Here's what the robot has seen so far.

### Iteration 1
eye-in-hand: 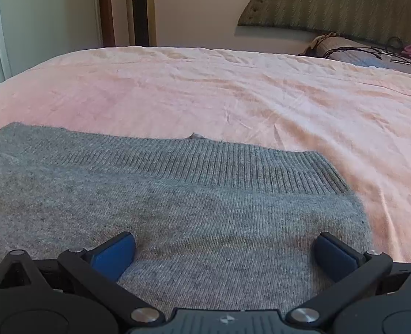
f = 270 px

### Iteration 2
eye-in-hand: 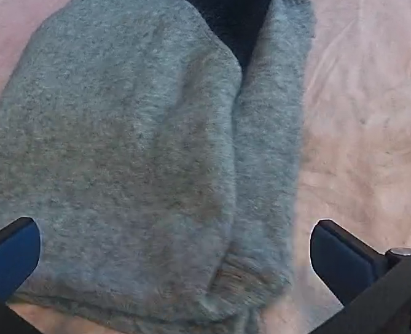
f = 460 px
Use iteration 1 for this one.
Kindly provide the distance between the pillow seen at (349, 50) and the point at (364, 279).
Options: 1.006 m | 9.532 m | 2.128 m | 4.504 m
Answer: 1.006 m
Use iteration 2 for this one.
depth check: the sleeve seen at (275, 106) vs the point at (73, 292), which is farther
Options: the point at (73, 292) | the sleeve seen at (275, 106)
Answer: the sleeve seen at (275, 106)
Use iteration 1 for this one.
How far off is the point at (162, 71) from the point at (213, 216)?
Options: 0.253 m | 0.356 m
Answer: 0.356 m
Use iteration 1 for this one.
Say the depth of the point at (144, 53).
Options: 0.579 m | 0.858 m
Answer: 0.579 m
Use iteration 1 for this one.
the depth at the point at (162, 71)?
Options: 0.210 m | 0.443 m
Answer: 0.443 m
